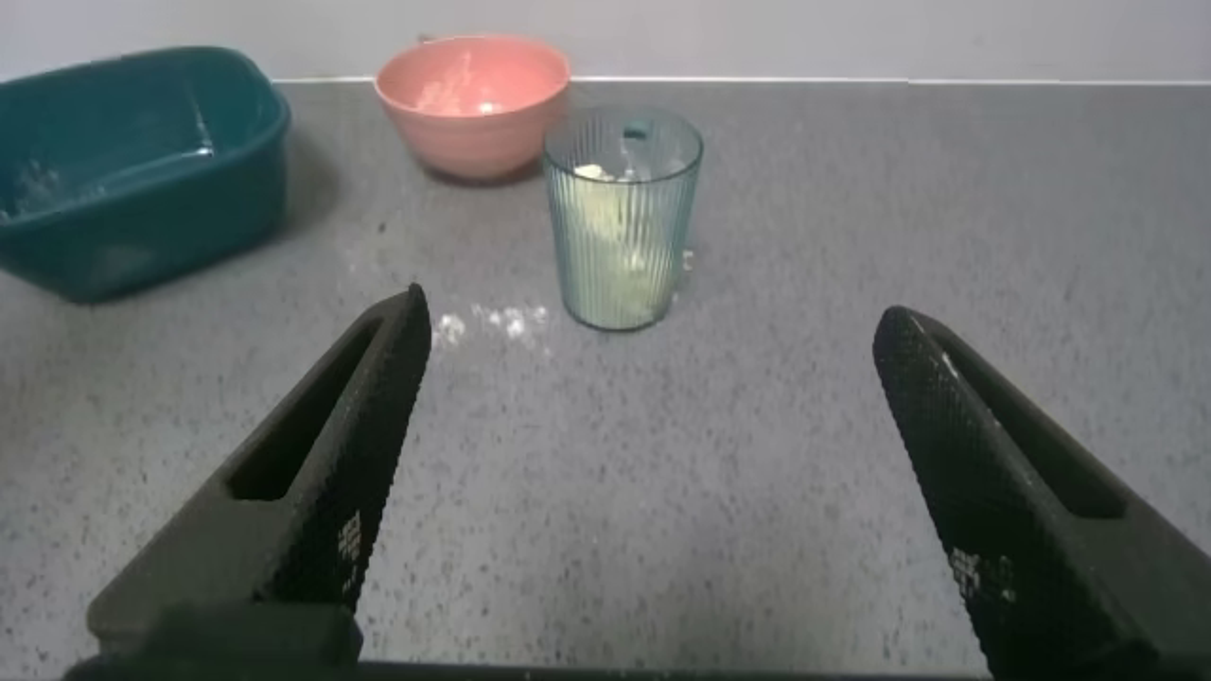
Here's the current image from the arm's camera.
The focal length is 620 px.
The span of the ribbed translucent blue-green plastic cup from edge to edge is 75mm.
The length of the ribbed translucent blue-green plastic cup is about 132mm.
